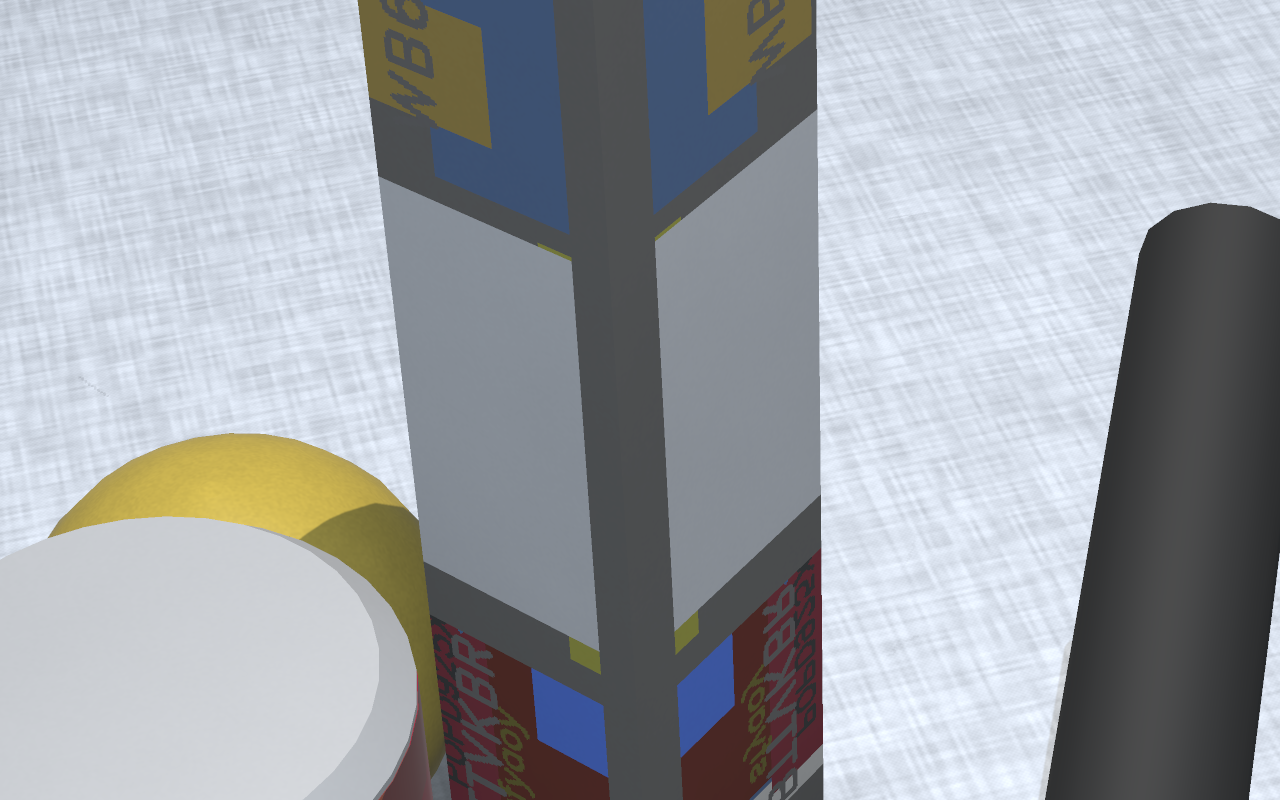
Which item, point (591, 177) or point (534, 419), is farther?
point (534, 419)

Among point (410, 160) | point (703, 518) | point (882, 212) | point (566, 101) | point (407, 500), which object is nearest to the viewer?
point (566, 101)

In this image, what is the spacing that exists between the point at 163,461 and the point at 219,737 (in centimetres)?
12.7

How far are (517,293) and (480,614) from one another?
0.215ft

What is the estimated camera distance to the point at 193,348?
615mm

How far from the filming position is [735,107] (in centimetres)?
40.8

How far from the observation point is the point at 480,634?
463 millimetres

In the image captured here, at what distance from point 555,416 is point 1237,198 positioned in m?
0.256

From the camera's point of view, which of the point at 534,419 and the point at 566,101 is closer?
the point at 566,101

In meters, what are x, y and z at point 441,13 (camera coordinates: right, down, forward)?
(-0.024, -0.047, 0.392)

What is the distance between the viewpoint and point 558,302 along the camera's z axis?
16.09 inches

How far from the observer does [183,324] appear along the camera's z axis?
0.621m

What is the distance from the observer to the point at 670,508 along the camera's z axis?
43.4cm

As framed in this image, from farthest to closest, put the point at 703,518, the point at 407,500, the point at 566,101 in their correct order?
the point at 407,500, the point at 703,518, the point at 566,101

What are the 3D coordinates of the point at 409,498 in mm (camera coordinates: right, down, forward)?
(-42, 18, 579)

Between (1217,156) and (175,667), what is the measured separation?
0.335 m

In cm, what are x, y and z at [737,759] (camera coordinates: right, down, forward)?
(1.5, 5.4, 48.0)

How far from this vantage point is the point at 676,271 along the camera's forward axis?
0.412 m

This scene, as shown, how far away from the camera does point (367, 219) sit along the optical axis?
2.117ft

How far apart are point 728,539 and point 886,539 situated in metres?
0.118

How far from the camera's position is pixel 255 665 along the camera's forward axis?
37.2cm

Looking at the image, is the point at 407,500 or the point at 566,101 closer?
the point at 566,101

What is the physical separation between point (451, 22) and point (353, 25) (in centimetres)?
31.4
